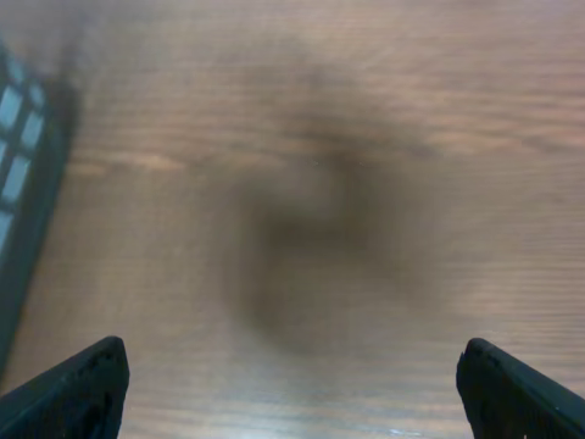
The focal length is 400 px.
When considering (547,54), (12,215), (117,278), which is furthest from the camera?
(547,54)

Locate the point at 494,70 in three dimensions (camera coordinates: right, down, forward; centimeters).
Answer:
(15.3, -11.4, 30.0)

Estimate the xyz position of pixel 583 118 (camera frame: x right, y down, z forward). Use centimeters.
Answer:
(20.8, -7.2, 28.2)

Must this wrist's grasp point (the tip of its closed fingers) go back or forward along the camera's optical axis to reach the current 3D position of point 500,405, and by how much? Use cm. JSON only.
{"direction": "back", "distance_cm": 1.7}

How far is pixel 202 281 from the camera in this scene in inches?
10.51

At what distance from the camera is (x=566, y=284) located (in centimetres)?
24.7

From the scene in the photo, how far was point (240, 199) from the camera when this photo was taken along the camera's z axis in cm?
28.3

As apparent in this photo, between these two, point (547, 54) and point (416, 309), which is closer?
point (416, 309)

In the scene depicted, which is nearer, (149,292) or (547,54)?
(149,292)

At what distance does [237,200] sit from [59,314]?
0.144 m

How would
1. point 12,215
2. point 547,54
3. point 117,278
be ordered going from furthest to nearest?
point 547,54 > point 117,278 > point 12,215

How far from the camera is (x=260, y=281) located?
0.865ft

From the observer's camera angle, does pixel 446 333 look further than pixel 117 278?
No

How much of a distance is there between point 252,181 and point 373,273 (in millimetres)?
107

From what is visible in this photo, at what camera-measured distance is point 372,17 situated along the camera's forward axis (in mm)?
325

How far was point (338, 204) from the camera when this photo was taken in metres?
0.276

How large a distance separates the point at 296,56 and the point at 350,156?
3.89 inches

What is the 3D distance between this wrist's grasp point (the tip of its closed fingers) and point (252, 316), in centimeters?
16.6

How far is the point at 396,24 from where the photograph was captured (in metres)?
0.320

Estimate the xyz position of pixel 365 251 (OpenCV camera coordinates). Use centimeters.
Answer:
(4.8, 2.2, 26.4)

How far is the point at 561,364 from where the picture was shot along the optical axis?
233 millimetres

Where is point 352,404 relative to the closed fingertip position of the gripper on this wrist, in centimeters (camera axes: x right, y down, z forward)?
(3.7, 7.7, 14.1)

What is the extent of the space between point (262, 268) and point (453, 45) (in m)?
0.228

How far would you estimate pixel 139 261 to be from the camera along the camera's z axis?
27.5 cm

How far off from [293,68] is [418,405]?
25.5 centimetres

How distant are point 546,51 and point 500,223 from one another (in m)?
0.148

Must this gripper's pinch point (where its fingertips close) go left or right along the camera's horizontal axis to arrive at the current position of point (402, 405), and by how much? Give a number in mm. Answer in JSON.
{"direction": "right", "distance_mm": 67}
